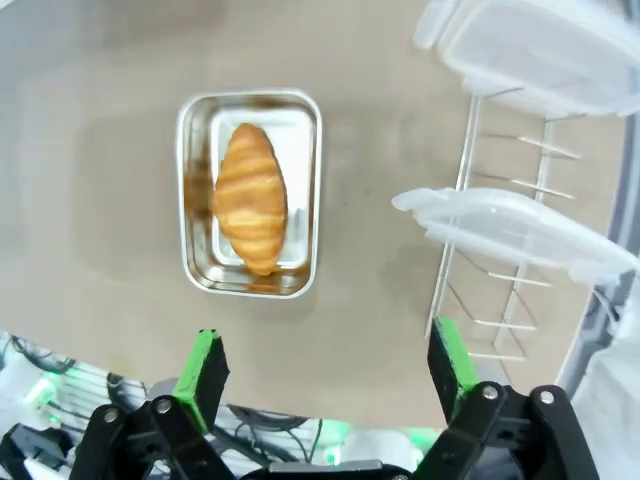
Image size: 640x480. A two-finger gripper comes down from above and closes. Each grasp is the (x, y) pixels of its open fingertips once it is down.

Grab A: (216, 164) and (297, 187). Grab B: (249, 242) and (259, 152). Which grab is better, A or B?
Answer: A

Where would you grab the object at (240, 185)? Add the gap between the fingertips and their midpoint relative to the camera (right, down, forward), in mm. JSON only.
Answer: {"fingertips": [[211, 192], [299, 208]], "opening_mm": 90, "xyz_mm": [-64, -46, 348]}

